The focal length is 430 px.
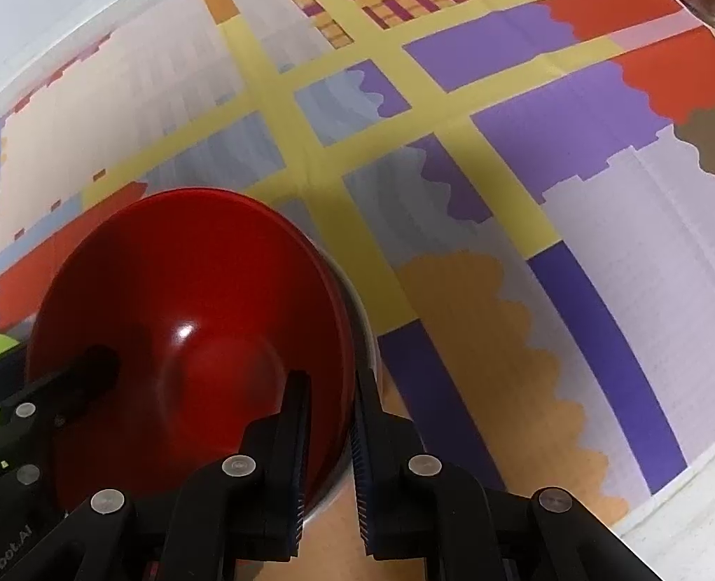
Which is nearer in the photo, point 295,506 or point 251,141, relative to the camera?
point 295,506

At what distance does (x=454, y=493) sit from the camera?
0.227ft

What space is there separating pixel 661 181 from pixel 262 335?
0.760ft

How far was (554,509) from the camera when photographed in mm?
64

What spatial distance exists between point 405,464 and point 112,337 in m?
0.115

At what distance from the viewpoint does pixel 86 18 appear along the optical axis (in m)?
0.315

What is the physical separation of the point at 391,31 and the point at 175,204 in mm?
235

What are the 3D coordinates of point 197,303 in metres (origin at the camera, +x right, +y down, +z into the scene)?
(-0.057, 0.005, 0.147)

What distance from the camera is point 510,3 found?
26.8cm

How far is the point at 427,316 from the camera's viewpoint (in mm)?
202

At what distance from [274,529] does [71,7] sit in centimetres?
49.5

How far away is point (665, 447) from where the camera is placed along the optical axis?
15.9 cm

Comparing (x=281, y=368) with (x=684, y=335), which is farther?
(x=684, y=335)

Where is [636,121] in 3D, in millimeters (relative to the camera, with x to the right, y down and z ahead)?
(179, -102, 216)

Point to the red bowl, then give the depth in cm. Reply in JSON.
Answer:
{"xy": [189, 338], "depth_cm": 15.2}

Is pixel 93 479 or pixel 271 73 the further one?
pixel 271 73

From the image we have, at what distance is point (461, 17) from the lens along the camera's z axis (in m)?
0.269

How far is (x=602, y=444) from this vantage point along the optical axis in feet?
0.547
